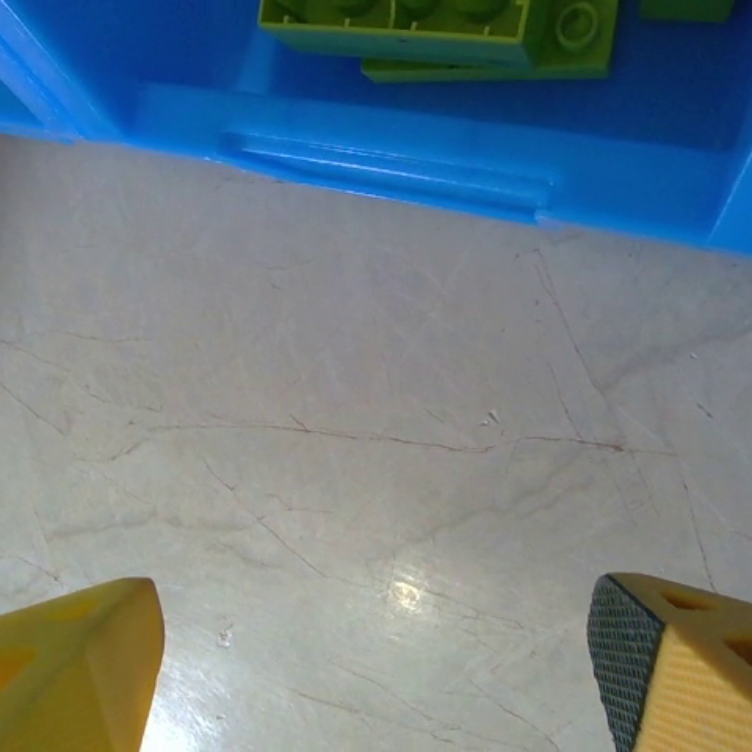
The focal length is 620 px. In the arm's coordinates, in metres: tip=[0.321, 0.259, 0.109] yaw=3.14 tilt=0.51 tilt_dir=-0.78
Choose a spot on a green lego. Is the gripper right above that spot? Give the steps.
Green lego: pixel (578, 35)
Spot straight below the gripper: (497, 463)
Gap right in the image ≈ 0.023 m
Gap up in the image ≈ 0.107 m
Image right, in the arm's axes = (cos(yaw), sin(yaw)) = (cos(3.14), sin(3.14)) = (-1.000, 0.002)
Image up, in the arm's axes = (-sin(yaw), cos(yaw)) = (-0.002, -1.000)
Move = gap right * image right + gap up * image up = 0.023 * (-1.000, 0.002) + 0.107 * (-0.002, -1.000) = (-0.023, -0.107) m
New position = tip + move = (0.321, 0.259) + (-0.023, -0.107) = (0.298, 0.152) m
Distance to move = sqrt((-0.023)^2 + (-0.107)^2) = 0.109 m
Lined up (within 0.02 m)? 0.109 >= 0.02, so no
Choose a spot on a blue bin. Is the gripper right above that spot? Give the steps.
Blue bin: pixel (690, 110)
Spot straight below the gripper: (497, 463)
Gap right in the image ≈ 0.047 m
Gap up in the image ≈ 0.091 m
Image right, in the arm's axes = (cos(yaw), sin(yaw)) = (cos(3.14), sin(3.14)) = (-1.000, 0.002)
Image up, in the arm's axes = (-sin(yaw), cos(yaw)) = (-0.002, -1.000)
Move = gap right * image right + gap up * image up = 0.047 * (-1.000, 0.002) + 0.091 * (-0.002, -1.000) = (-0.047, -0.091) m
New position = tip + move = (0.321, 0.259) + (-0.047, -0.091) = (0.274, 0.168) m
Distance to move = sqrt((-0.047)^2 + (-0.091)^2) = 0.102 m
Lined up (within 0.02 m)? 0.102 >= 0.02, so no
